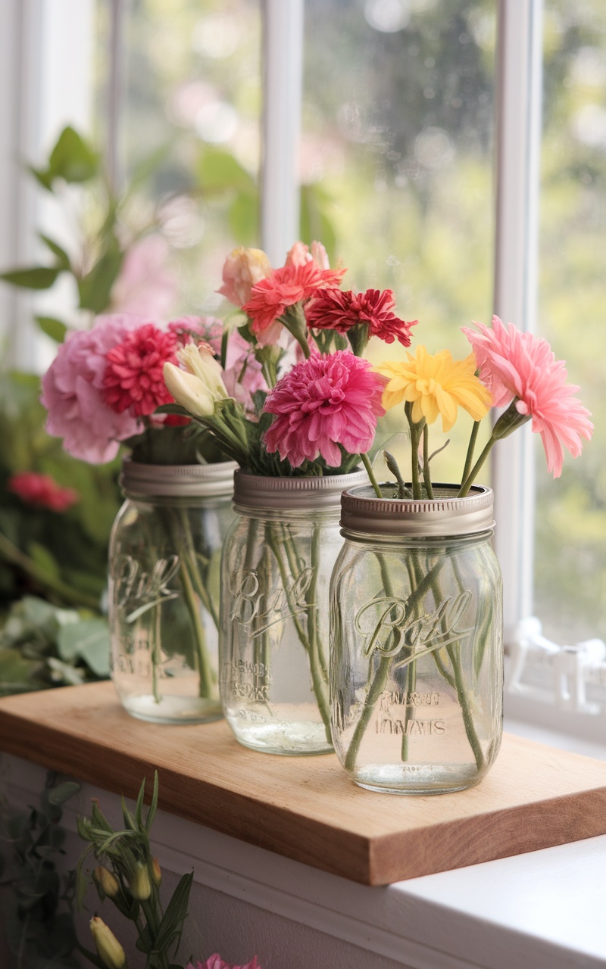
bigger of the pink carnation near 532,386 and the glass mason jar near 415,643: The glass mason jar.
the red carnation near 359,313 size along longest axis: 2.0 in.
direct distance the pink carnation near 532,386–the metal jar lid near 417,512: 3.1 in.
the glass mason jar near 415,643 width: 3.1 in.
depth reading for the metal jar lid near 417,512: 32.2 in.
